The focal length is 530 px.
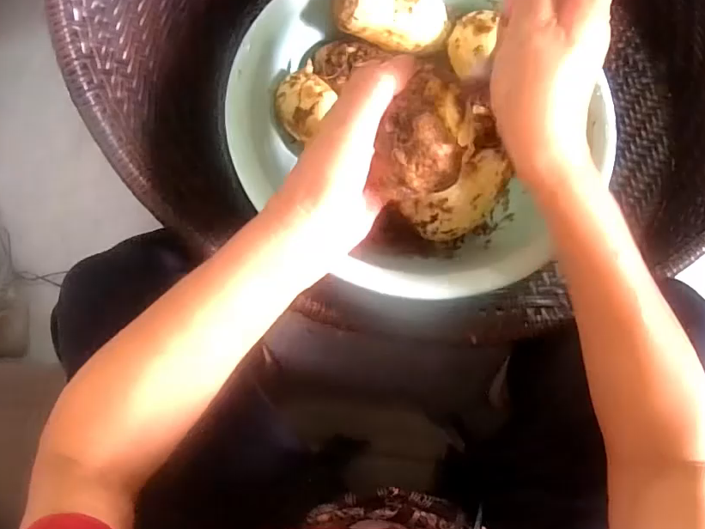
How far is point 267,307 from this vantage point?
0.314m

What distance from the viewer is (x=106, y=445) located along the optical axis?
0.275 m

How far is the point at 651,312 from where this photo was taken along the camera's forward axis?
0.271 m

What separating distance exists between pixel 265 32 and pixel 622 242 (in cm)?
28.8

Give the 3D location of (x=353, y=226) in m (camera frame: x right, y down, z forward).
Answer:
(0.001, -0.024, 0.327)

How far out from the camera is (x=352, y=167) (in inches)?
11.62

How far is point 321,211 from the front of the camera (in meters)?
0.299

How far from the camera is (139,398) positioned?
283 millimetres

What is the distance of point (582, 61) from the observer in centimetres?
24.5

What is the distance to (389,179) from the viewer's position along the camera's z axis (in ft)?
0.981

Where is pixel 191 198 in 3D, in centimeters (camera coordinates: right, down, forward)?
(-13.3, -5.6, 42.3)

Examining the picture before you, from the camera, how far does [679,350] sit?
275mm

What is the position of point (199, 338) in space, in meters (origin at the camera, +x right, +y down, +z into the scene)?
(-0.088, 0.041, 0.292)
